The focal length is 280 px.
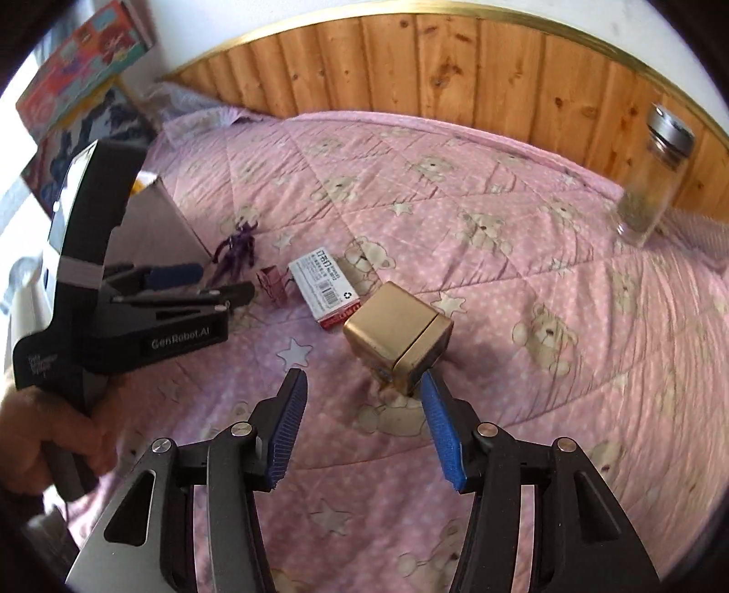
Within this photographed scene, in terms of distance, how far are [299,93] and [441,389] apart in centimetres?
59.8

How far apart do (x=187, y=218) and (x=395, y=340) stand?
368 mm

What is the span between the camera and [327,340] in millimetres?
212

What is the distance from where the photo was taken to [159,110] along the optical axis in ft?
1.77

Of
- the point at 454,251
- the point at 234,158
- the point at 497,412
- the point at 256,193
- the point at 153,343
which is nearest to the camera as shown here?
the point at 153,343

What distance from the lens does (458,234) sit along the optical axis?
257 mm

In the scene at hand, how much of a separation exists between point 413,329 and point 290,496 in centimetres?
13.9

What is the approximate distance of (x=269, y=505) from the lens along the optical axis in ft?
0.49

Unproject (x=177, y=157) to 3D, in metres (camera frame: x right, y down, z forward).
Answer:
(-0.440, -0.346, 0.500)

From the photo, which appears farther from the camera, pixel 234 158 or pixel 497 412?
pixel 234 158

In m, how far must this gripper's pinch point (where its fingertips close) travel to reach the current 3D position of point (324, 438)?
0.07

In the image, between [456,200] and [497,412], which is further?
[456,200]

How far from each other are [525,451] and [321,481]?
138 millimetres

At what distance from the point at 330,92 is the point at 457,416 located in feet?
1.82

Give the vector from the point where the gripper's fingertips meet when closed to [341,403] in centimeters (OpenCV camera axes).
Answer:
(-1.4, 3.3, 5.6)

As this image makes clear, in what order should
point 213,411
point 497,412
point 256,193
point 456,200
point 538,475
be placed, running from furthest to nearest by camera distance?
point 256,193
point 456,200
point 213,411
point 497,412
point 538,475

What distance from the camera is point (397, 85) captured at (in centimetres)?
35.5

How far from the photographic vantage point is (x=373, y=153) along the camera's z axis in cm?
36.1

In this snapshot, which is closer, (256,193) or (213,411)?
(213,411)

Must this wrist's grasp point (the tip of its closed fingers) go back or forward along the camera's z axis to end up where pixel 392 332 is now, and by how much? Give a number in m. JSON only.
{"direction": "forward", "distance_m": 0.033}

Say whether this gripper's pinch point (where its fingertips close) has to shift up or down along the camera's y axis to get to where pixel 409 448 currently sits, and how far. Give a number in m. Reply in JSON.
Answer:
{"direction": "down", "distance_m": 0.057}

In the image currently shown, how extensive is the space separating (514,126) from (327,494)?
48.9 cm

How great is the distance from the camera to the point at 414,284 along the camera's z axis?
230mm

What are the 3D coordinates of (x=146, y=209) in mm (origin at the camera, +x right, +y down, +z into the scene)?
(-192, -83, 188)

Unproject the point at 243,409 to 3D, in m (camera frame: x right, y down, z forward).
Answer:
(-0.089, 0.082, 0.189)

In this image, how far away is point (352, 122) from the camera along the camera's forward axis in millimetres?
437

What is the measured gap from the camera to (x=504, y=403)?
16.7cm
